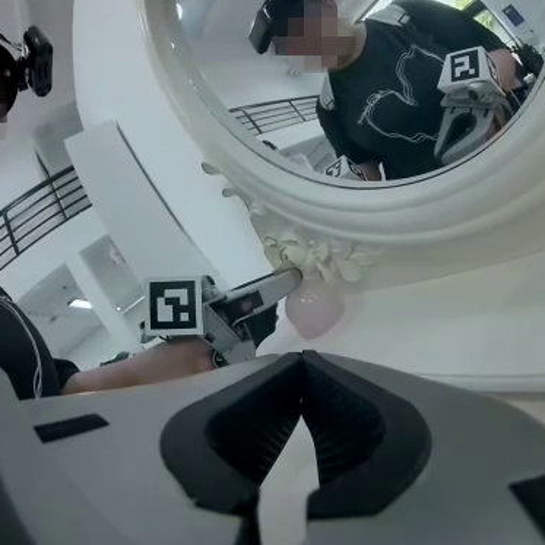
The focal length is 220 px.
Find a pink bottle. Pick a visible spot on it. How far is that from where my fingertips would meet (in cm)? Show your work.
Where the fingertips would meet: at (287, 347), depth: about 10.7 cm
Pink bottle: at (314, 306), depth: about 29.9 cm
Forward = object depth - fingertip depth = 29.9 - 10.7 = 19.2 cm
Right of the fingertips: about 2.7 cm
Down from the fingertips: about 3.4 cm
Straight-line distance = sqrt(forward^2 + right^2 + down^2) = sqrt(19.2^2 + 2.7^2 + 3.4^2) = 19.7 cm
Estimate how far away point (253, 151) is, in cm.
31.2
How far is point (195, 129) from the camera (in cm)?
31.6
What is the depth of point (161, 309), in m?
0.206
